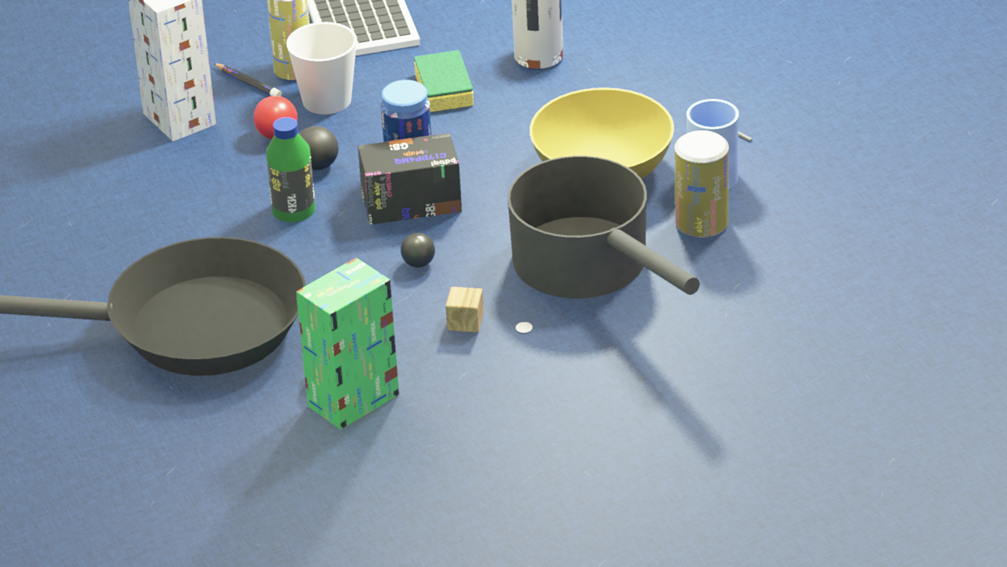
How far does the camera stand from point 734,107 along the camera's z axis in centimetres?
397.3

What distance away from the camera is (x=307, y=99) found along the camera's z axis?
13.664 ft

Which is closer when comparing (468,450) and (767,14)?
(468,450)

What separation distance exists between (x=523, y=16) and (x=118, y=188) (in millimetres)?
586

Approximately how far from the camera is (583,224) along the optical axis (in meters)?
3.95

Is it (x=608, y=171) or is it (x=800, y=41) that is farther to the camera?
(x=800, y=41)

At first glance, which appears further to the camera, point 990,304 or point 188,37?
point 188,37

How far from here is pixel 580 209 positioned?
3.96 meters

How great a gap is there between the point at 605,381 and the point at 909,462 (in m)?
0.38

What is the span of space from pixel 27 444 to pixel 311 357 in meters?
0.35

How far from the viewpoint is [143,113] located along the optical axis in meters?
4.19

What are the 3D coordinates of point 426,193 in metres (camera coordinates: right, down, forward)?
(-0.096, -0.113, 3.959)

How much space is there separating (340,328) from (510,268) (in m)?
0.37

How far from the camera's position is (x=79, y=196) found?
4046mm

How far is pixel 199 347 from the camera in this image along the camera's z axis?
12.410 feet

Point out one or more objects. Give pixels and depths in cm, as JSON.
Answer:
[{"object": "pot", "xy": [583, 229], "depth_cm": 394.1}, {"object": "ball", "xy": [321, 146], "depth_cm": 403.4}]

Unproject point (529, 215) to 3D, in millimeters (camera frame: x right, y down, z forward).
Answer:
(32, -85, 3926)

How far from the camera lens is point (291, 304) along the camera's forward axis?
3822mm
